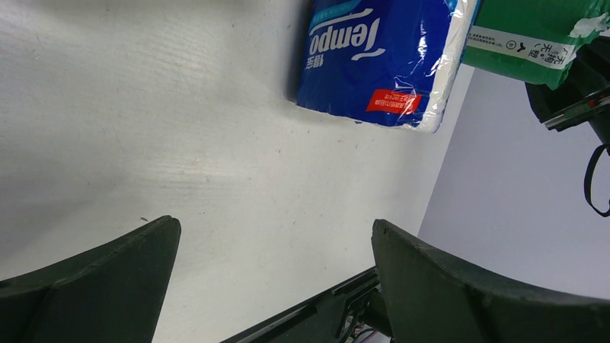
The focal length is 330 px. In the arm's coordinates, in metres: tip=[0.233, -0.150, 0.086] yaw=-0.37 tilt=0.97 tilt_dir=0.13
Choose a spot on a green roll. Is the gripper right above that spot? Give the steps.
Green roll: pixel (530, 33)
Where the gripper would land: (170, 176)
Error right in the picture ~ 0.273 m
Error up in the picture ~ 0.074 m
Picture right, in the arm's axes = (cos(yaw), sin(yaw)) = (cos(-0.37), sin(-0.37)) = (0.932, -0.362)
Picture up, in the arm's axes = (-sin(yaw), cos(yaw)) = (0.362, 0.932)
Move = error right * picture right + error up * picture up = 0.273 * (0.932, -0.362) + 0.074 * (0.362, 0.932) = (0.281, -0.030) m
Target = tip + move = (0.233, -0.150) + (0.281, -0.030) = (0.514, -0.180) m
Length of the move = sqrt(0.281**2 + (-0.030)**2) = 0.283 m
Lined up (within 0.02 m)? 0.283 >= 0.02, so no
